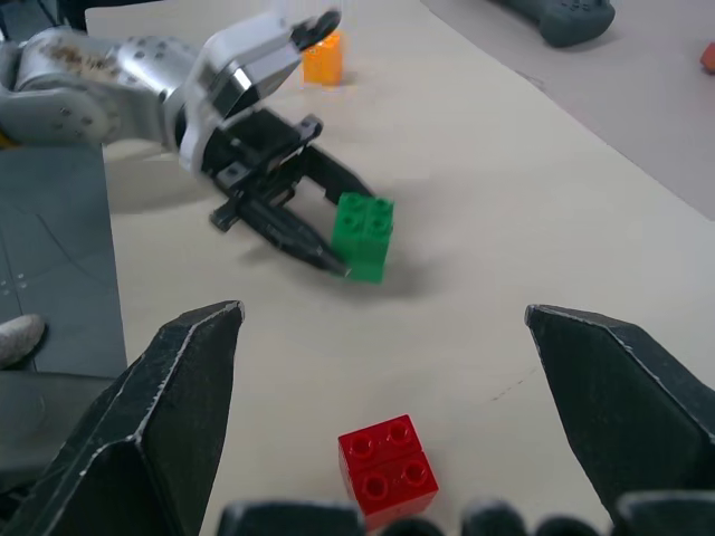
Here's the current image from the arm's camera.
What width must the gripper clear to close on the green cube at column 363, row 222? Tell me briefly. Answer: Just about 3.0 centimeters.
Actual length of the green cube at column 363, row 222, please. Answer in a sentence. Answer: My estimate is 4.6 centimeters.
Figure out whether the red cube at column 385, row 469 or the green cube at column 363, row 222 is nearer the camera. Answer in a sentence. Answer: The red cube is nearer the lens.
